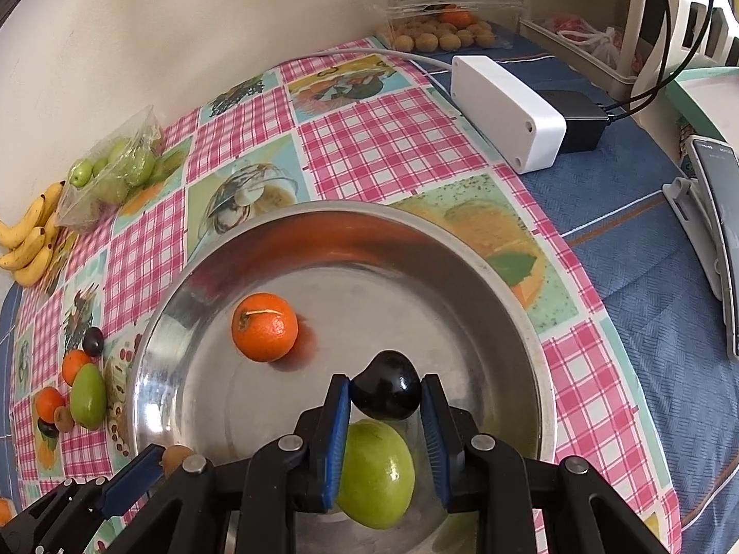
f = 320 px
Input: Please work out how wide the dark plum @ column 387, row 386 is.
Output: 2.5 centimetres.
Input: Estimate how far from the lens the green fruit @ column 377, row 479 is.
Output: 11.0 centimetres.
Input: Tell me the distance from the viewpoint to the big steel tray @ column 516, row 309.
Output: 12.7 centimetres.
